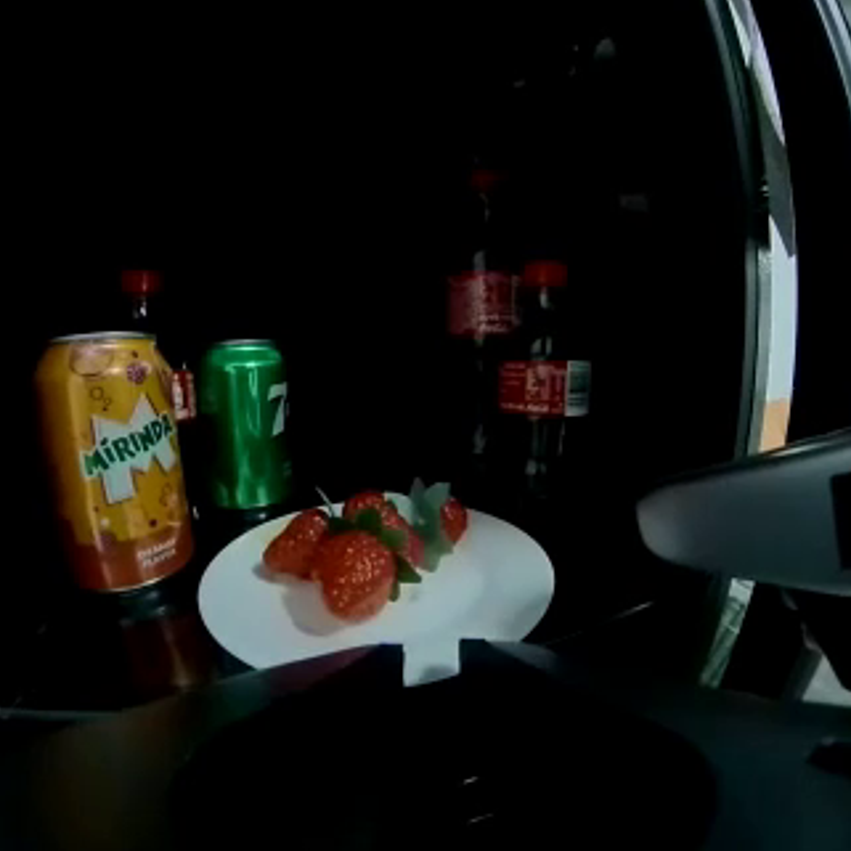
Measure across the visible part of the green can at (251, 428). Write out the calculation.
Real size ≈ 4.7 cm
Edge pixels: (207, 431), (284, 426)
Apparent size = sqrt((284 - 207)^2 + (431 - 426)^2) = 77 px
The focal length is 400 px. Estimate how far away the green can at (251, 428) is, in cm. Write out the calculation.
Distance from the camera = focal length * real size / apparent size = 400 * 4.7 / 77 = 24.4 cm
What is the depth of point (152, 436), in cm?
14.3
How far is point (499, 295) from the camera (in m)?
0.245
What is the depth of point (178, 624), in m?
0.132
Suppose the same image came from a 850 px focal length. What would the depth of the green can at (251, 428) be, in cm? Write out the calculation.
Distance from the camera = focal length * real size / apparent size = 850 * 4.7 / 77 = 51.9 cm
